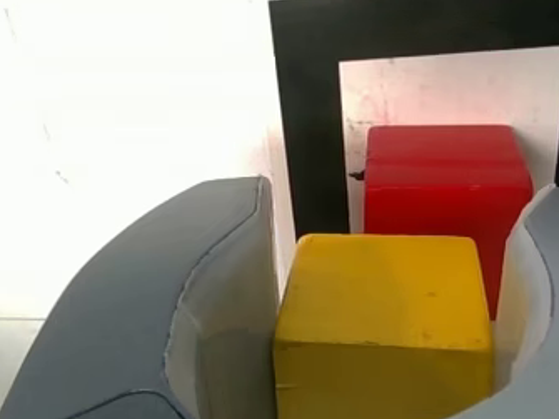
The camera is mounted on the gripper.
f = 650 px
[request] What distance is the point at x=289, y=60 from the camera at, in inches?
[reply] It's about 7.4 in away.
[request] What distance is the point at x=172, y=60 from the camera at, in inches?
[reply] It's about 7.6 in away.
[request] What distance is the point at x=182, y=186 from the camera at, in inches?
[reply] It's about 8.4 in away.
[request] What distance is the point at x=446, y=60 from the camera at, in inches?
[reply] It's about 7.2 in away.
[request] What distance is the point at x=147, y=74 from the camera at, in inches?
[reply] It's about 7.8 in away.
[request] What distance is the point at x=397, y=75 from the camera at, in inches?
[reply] It's about 7.3 in away.
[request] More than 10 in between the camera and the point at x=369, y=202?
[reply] no
